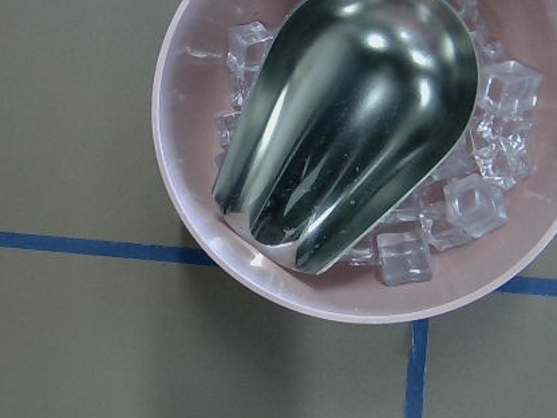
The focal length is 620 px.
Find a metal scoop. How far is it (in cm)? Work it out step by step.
Pixel: (360, 99)
Edges: (290, 18), (473, 109)
Apparent span = √((473 − 290)² + (109 − 18)²) = 204 px
True span ≈ 9.5 cm
Distance = focal length × true span ÷ apparent span = 620 × 9.5 ÷ 204 = 28.9 cm
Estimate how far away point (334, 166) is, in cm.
30.7
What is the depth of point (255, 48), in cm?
34.5
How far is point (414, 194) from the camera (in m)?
0.33
